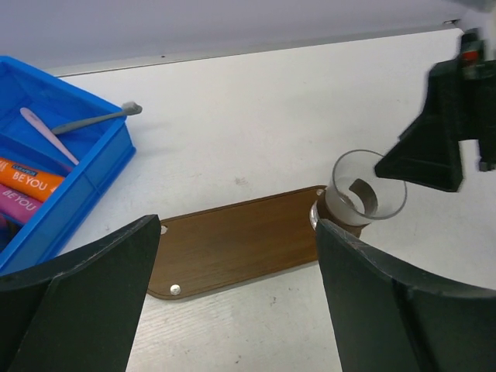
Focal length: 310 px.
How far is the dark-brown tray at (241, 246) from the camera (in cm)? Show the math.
Physical size ≈ 9.9 cm
Edges: (228, 205), (245, 280)
Size in pixels = √((245 - 228)² + (280 - 205)²) = 77 px
Distance = focal length · physical size / size in pixels = 310 · 9.9 / 77 = 39.9 cm
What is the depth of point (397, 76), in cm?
60.5
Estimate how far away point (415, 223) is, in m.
0.46
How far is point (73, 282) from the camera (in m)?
0.08
